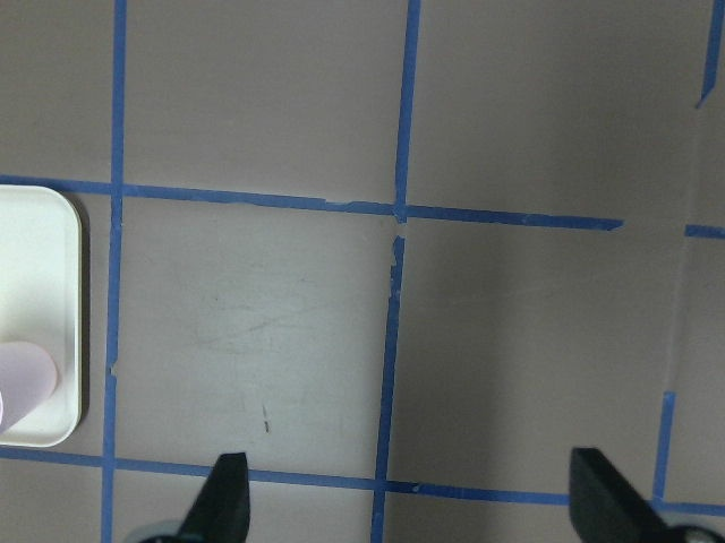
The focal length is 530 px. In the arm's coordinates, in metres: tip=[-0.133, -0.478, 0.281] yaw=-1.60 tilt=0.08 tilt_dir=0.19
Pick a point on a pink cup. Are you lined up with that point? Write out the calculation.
Pink cup: pixel (28, 373)
Spot straight below the gripper: (389, 328)
Offset right in the picture ≈ -0.288 m
Offset up in the picture ≈ -0.024 m
Picture right, in the arm's axes = (cos(yaw), sin(yaw)) = (cos(-1.60), sin(-1.60)) = (-0.029, -1.000)
Picture up, in the arm's axes = (-sin(yaw), cos(yaw)) = (1.000, -0.029)
Move = offset right × picture right + offset up × picture up = -0.288 × (-0.029, -1.000) + (-0.024) × (1.000, -0.029) = (-0.016, 0.289) m
Target = tip + move = (-0.133, -0.478) + (-0.016, 0.289) = (-0.149, -0.189) m
Length of the move = √((-0.016)² + 0.289²) = 0.289 m
Lined up (within 0.02 m)? 0.289 ≥ 0.02, so no
